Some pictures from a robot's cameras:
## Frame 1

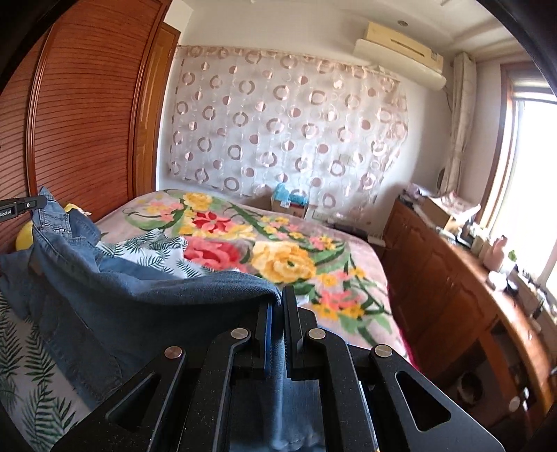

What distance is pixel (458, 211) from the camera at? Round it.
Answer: Approximately 108 centimeters.
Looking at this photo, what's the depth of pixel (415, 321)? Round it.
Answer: The camera is 108 centimeters from pixel (415, 321).
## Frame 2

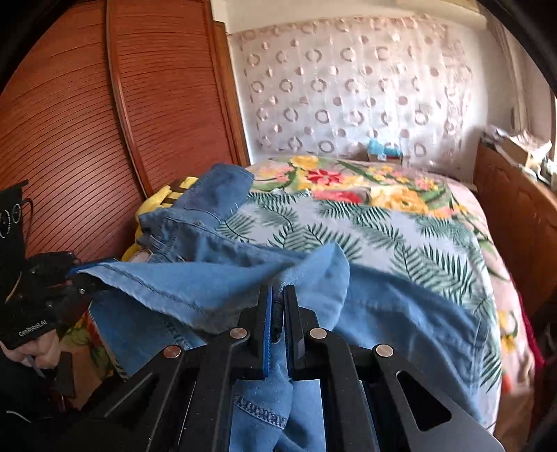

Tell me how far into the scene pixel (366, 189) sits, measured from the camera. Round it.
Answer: Roughly 95 centimeters.
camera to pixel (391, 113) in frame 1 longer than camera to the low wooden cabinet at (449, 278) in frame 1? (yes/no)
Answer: yes
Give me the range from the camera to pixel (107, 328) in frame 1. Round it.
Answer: Close to 13 centimeters.
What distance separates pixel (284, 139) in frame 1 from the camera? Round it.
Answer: Roughly 167 centimeters from the viewpoint.
